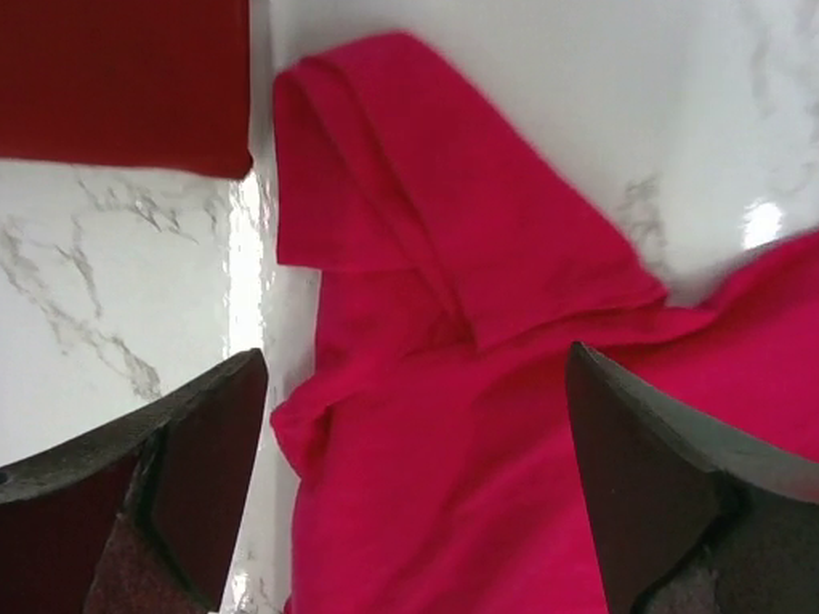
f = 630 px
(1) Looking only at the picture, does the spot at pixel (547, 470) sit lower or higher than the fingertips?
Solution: lower
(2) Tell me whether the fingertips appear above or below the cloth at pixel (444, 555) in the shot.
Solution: above
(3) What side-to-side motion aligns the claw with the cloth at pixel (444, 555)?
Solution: 1.2 cm right
